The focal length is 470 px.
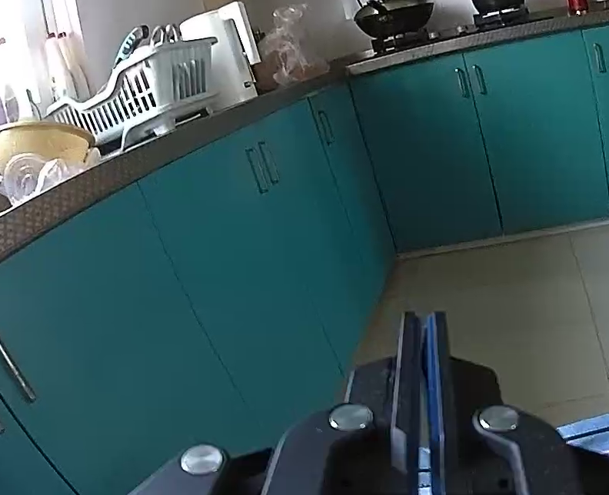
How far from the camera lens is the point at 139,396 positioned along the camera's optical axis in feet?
2.137

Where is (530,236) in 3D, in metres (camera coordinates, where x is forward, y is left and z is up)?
(1.642, -0.845, 0.034)

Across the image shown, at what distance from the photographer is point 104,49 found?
4.323 ft

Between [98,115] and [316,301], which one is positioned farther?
[316,301]

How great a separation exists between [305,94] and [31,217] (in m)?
0.952

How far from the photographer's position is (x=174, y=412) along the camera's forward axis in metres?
0.706

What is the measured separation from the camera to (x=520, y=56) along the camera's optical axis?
1.368 m

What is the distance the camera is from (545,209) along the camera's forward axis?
1570 millimetres

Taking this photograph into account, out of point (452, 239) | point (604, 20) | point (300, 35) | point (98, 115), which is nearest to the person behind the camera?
point (98, 115)

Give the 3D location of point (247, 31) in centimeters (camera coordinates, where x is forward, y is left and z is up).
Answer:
(112.3, 16.7, 54.0)

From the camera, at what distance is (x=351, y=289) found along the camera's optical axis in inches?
55.27

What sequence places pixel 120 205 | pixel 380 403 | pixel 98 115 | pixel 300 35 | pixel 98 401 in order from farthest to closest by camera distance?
pixel 300 35 > pixel 98 115 > pixel 120 205 > pixel 98 401 > pixel 380 403

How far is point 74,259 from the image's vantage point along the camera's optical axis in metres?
0.592

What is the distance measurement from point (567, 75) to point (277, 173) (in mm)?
1037

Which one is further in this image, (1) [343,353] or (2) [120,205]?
(1) [343,353]

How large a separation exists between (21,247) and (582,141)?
5.357 feet

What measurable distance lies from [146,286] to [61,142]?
0.358 metres

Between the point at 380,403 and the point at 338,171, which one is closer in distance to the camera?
the point at 380,403

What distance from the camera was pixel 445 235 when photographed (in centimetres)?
175.9

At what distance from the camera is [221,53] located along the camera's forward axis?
109.5 cm

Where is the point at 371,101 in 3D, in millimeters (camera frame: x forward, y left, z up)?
(1633, -231, 522)

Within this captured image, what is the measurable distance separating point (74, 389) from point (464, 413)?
1.967ft

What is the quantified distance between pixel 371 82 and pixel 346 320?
845mm
